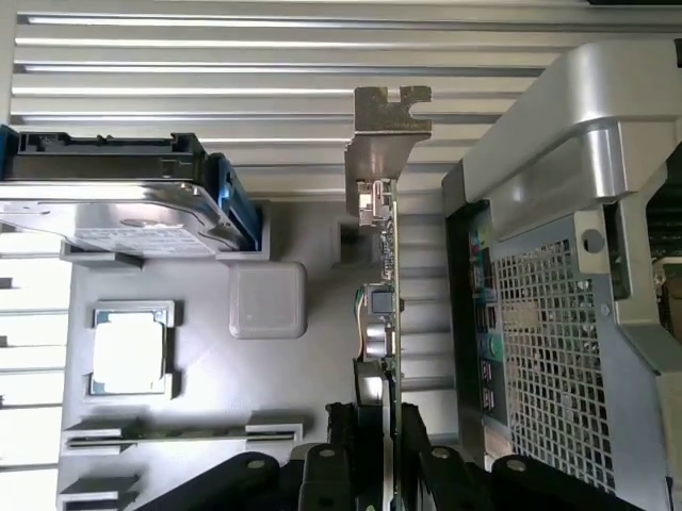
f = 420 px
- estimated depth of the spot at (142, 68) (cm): 31.9
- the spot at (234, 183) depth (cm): 18.6
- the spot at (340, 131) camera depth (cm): 32.1
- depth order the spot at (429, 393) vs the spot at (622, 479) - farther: spot at (429, 393)
